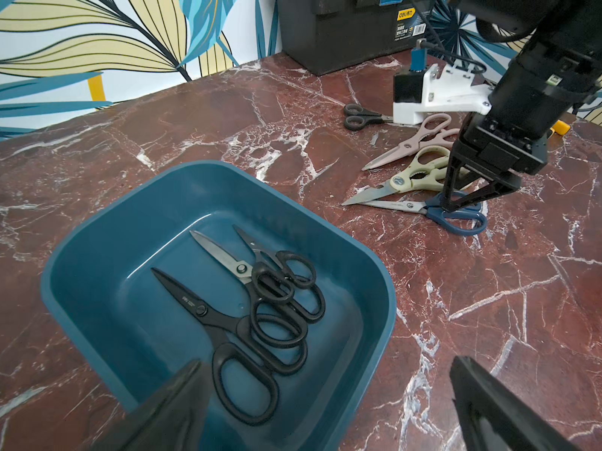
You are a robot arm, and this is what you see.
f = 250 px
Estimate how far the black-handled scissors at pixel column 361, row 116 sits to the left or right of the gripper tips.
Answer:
5.4 cm right
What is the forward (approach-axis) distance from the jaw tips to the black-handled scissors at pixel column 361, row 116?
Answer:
approx. 39.6 cm
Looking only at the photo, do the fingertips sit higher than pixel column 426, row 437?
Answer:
yes
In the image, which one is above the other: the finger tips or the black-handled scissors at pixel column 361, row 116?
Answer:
the black-handled scissors at pixel column 361, row 116
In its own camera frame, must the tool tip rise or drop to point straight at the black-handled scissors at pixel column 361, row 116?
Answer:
up
